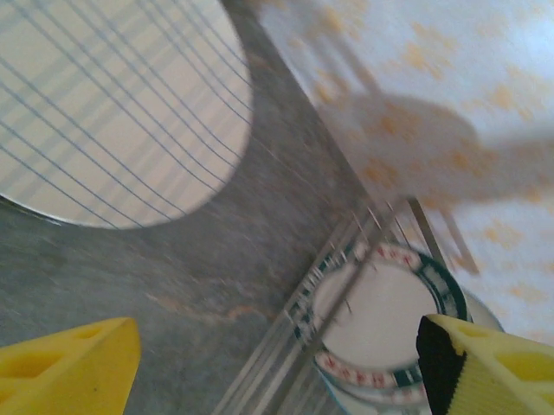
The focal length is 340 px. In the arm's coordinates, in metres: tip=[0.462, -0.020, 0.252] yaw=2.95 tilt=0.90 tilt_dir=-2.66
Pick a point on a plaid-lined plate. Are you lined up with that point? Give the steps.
Plaid-lined plate: pixel (104, 105)
Where the gripper would land if lowered vertically: (70, 268)
Gap right in the image ≈ 0.014 m
Gap up in the image ≈ 0.126 m
Image right, in the arm's axes = (cos(yaw), sin(yaw)) = (cos(2.95), sin(2.95)) = (-0.982, 0.190)
Image up, in the arm's axes = (-sin(yaw), cos(yaw)) = (-0.190, -0.982)
Move = gap right · image right + gap up · image up = 0.014 · (-0.982, 0.190) + 0.126 · (-0.190, -0.982) = (-0.038, -0.121) m
New position = tip + move = (0.462, -0.020) + (-0.038, -0.121) = (0.424, -0.141) m
Distance to move = √((-0.038)² + (-0.121)²) = 0.127 m
Lined up (within 0.02 m)? 0.127 ≥ 0.02, so no
